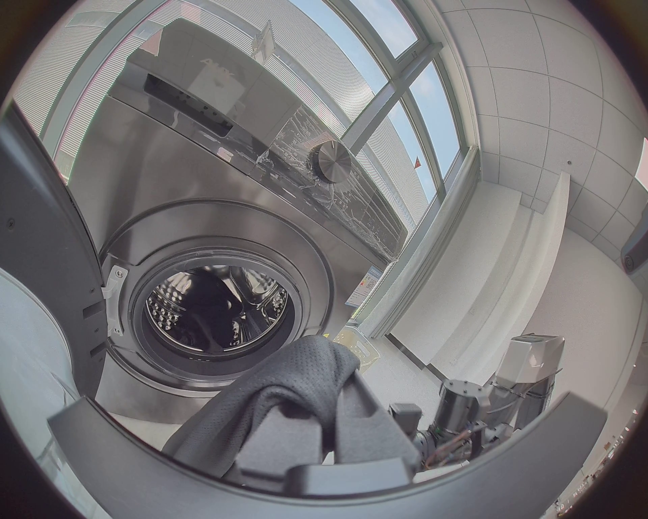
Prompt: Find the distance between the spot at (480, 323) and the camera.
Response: About 1.73 m.

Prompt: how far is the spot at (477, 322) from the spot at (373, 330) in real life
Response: About 1.47 m.

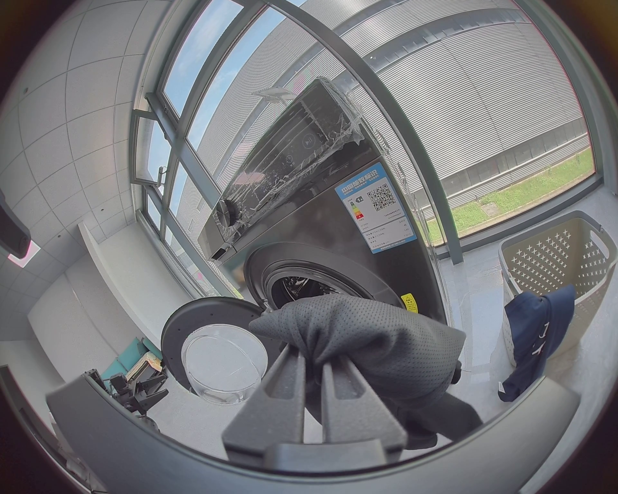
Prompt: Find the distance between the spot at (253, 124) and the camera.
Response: About 0.98 m.

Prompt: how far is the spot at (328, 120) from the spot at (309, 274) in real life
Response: About 0.27 m.

